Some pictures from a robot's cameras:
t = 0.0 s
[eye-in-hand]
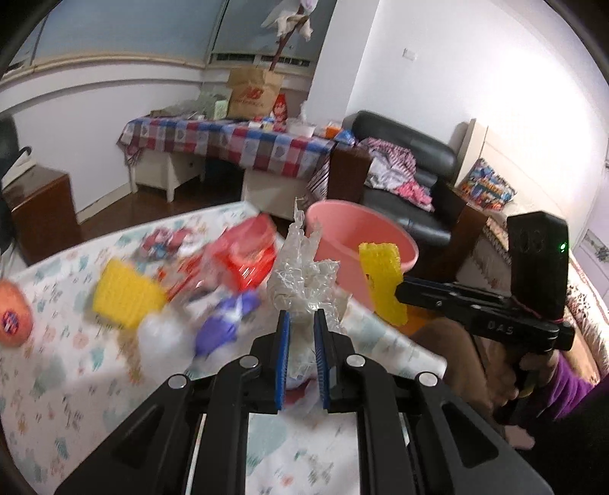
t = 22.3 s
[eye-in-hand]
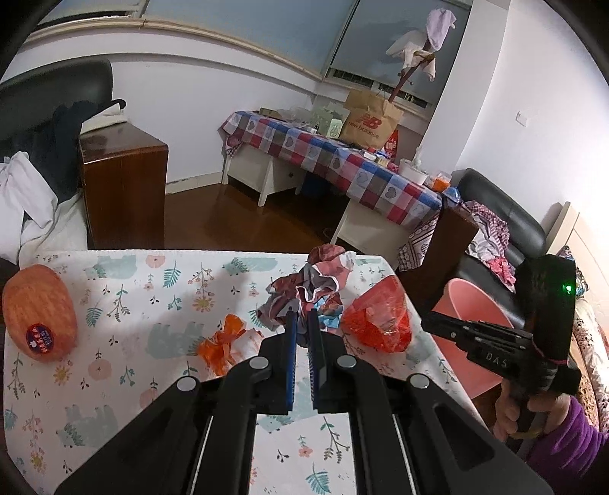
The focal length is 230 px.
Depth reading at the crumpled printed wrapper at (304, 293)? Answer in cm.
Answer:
13.9
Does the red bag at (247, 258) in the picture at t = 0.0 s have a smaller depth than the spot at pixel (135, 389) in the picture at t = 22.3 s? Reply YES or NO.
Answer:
NO
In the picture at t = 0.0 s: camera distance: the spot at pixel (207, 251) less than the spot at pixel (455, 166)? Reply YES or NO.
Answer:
YES
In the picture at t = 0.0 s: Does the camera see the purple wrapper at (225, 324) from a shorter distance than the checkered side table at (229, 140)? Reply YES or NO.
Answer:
YES
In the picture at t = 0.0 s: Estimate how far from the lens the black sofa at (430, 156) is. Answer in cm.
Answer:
130.7
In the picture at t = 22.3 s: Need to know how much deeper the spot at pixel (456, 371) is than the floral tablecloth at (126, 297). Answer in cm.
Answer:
8.0
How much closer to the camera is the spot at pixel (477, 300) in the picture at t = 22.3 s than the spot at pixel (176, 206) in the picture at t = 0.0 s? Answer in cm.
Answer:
91.1
